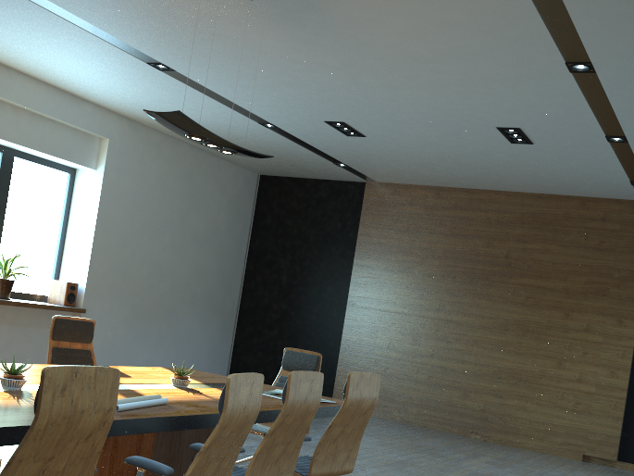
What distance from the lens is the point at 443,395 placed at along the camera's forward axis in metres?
12.2

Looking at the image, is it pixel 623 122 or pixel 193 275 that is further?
pixel 193 275

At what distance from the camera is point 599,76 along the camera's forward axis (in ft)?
22.1

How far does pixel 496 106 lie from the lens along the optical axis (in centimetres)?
803

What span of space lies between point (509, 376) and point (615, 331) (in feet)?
5.29

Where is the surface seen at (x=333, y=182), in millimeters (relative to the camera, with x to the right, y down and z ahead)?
(280, -908, 13772)

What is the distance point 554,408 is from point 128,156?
22.8 ft

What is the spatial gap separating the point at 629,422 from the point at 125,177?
7.75 m

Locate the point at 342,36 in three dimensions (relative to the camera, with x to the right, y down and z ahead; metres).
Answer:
(0.21, -1.62, 6.81)

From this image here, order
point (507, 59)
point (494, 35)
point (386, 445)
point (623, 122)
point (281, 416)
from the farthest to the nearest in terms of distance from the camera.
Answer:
1. point (386, 445)
2. point (623, 122)
3. point (507, 59)
4. point (494, 35)
5. point (281, 416)

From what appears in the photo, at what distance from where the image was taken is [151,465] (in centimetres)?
363

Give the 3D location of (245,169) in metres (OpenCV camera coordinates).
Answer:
(-1.21, -1.16, 14.11)

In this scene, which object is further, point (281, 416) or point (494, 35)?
point (494, 35)

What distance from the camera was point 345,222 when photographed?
13.6 metres

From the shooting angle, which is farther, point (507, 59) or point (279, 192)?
point (279, 192)

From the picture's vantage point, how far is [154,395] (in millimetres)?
4677

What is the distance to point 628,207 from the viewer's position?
37.5 feet

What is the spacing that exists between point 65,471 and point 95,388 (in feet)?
1.18

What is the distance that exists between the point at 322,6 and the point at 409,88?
190cm

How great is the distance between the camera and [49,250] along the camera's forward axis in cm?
1111

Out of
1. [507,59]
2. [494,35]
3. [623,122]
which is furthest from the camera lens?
[623,122]

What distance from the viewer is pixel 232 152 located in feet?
19.9

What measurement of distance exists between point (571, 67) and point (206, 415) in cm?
408
